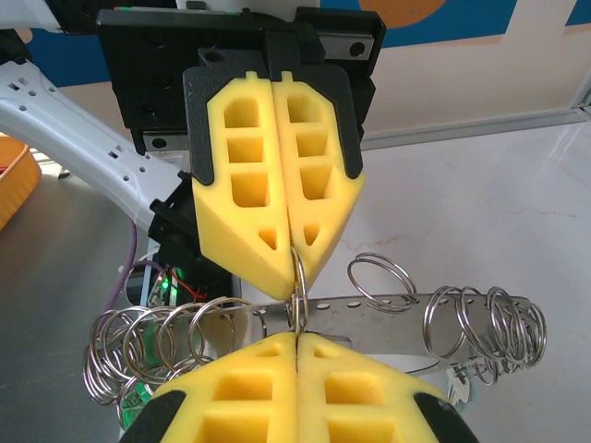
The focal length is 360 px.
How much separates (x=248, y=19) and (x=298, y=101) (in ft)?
0.118

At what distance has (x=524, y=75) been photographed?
2.248 feet

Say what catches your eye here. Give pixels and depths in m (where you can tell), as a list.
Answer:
- keyring (298,281)
- flat metal plate (388,317): 0.118 m

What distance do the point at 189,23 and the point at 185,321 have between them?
0.092m

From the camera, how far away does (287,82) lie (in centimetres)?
11.0

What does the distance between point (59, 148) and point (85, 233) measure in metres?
0.234

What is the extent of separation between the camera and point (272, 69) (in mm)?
111

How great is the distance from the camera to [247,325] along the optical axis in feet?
0.352

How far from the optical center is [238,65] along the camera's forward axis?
0.366ft

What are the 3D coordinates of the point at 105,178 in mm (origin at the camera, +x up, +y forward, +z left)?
(42, 349, 182)

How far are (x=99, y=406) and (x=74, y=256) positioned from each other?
0.222 meters

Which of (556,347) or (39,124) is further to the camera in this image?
(556,347)

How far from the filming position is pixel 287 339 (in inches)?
3.38

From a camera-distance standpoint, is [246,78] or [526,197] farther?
[526,197]

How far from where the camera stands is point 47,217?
56.0cm

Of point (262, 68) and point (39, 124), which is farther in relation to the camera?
point (39, 124)

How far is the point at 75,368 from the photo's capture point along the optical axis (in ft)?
1.324

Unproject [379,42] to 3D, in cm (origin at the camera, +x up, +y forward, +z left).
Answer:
(7.1, 14.3, -3.4)
